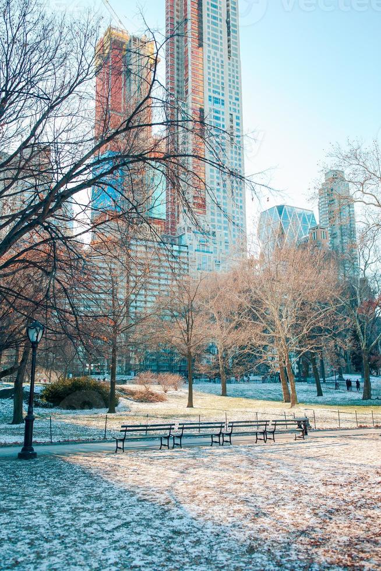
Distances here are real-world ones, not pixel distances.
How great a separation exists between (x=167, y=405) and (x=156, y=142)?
1094 inches

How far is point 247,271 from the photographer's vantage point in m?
29.4

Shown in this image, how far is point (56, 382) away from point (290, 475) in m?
24.7

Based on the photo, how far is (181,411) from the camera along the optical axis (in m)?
27.1

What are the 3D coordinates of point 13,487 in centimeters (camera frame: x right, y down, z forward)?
(-330, 376, 771)

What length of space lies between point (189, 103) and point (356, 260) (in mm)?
33775

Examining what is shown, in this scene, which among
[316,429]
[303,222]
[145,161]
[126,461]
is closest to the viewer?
[145,161]

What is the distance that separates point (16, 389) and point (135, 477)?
16.3 meters

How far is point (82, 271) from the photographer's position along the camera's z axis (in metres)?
7.78

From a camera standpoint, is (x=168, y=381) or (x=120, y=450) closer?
(x=120, y=450)

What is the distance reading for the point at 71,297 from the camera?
9125mm

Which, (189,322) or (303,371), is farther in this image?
(303,371)

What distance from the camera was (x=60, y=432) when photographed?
1762 centimetres

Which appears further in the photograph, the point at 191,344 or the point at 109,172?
the point at 191,344

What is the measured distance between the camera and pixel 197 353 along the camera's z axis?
48.3 metres

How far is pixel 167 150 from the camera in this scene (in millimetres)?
7316

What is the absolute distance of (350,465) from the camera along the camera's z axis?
31.7ft

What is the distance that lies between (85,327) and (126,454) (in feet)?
12.3

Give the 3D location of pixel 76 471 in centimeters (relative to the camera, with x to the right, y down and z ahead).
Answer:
(-254, 413, 919)

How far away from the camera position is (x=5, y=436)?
1698 cm

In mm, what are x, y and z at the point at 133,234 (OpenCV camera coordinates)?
(-1198, -1064, 8648)

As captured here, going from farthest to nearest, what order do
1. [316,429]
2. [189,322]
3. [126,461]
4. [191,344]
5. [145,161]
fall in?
[189,322] > [191,344] > [316,429] > [126,461] > [145,161]

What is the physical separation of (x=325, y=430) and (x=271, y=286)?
1183 centimetres
